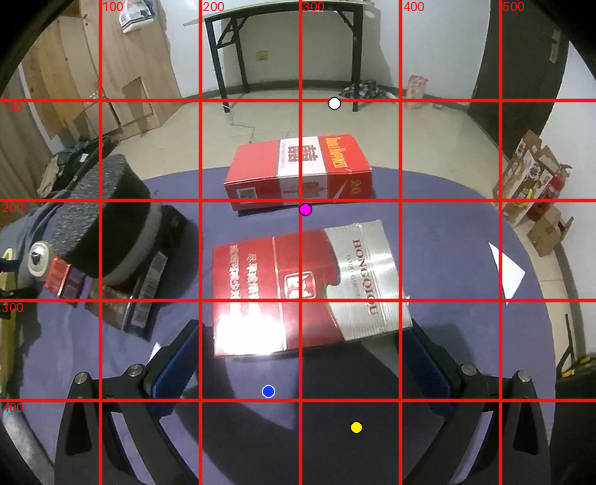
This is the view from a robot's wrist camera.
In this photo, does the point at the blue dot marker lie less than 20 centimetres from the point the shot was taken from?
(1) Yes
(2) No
1
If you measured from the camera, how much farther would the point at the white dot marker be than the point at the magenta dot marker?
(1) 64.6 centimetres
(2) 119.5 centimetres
2
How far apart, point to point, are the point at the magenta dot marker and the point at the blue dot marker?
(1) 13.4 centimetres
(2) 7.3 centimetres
1
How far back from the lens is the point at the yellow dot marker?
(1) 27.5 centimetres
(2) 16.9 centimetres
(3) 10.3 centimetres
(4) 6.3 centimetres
3
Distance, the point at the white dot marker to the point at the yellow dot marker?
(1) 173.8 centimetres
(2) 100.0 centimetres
1
